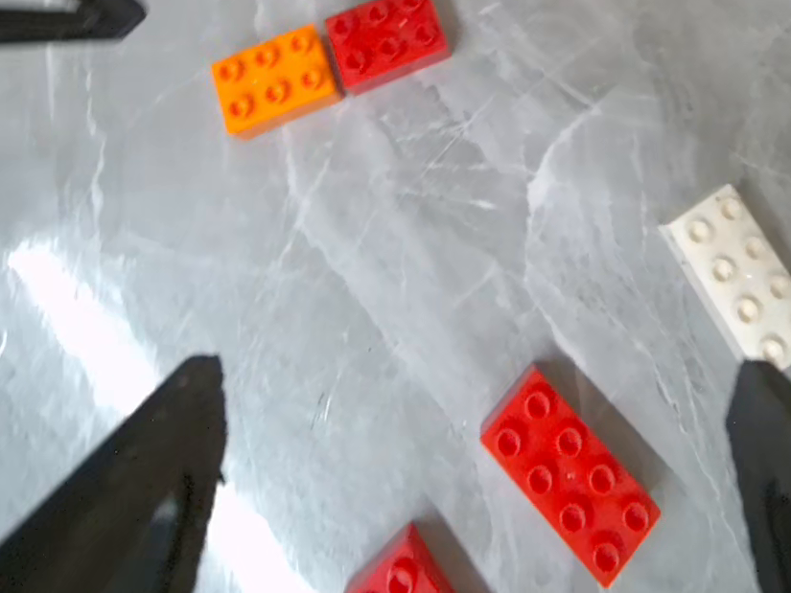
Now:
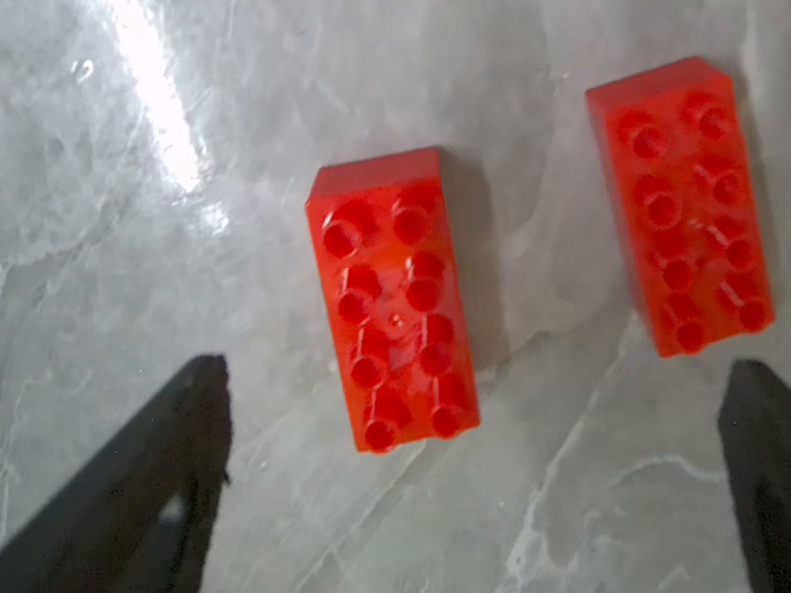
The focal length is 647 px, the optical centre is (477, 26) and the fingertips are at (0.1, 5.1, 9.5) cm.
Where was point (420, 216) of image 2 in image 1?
[406, 576]
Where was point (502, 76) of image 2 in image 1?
[428, 447]
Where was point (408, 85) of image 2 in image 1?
[377, 490]
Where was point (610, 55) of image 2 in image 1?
[482, 394]
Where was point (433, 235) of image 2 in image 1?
[427, 587]
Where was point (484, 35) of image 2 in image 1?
[405, 429]
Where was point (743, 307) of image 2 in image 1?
[630, 518]
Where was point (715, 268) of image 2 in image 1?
[601, 501]
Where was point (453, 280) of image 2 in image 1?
out of view
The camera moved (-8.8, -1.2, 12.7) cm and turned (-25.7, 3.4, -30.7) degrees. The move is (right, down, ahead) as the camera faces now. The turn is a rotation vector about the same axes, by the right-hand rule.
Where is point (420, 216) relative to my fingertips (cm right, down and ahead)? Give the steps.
Match in image 1: (406, 576)
Lens distortion: small, but non-square pixels can throw off triangulation
Depth ≈ 15.1 cm
Right of the camera ≈ -1.3 cm
Down from the camera ≈ 4.1 cm
From the fingertips = (right, down, depth) − fingertips = (-1.3, 4.1, 15.1) − (0.1, 5.1, 9.5) = (-1.4, -1.0, 5.6) cm
Would closing now pinch that exact spot? no
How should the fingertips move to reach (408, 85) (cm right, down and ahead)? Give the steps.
Match in image 1: (377, 490)
Lens distortion: small, but non-square pixels can throw off triangulation
Depth ≈ 16.6 cm
Right of the camera = (x − centre x) × depth / focal length = (408 − 477) × 16.6 / 647 = -1.8 cm
Down from the camera = (y − centre y) × depth / focal length = (85 − 26) × 16.6 / 647 = 1.5 cm
From the fingertips = (right, down, depth) − fingertips = (-1.8, 1.5, 16.6) − (0.1, 5.1, 9.5) = (-1.9, -3.6, 7.1) cm
Would closing now pinch that exact spot? no
